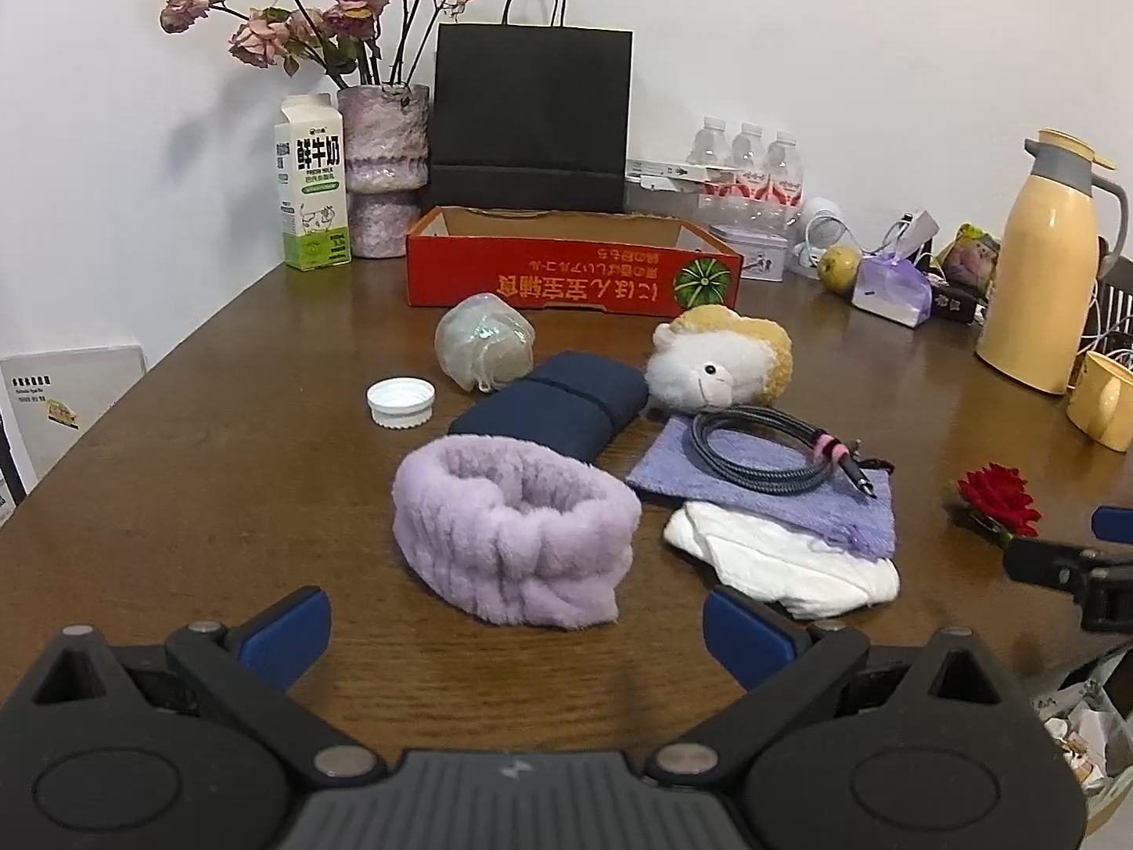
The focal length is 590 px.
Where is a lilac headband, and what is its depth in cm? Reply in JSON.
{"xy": [513, 528], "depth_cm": 19.3}
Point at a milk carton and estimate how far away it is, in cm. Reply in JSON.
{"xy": [314, 184], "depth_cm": 66.1}
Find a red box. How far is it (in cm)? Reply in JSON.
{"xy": [573, 268], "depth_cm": 54.0}
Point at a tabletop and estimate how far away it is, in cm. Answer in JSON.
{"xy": [208, 489], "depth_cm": 29.0}
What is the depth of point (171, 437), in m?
0.336
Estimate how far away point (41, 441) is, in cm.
99.0
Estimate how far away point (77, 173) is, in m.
0.737
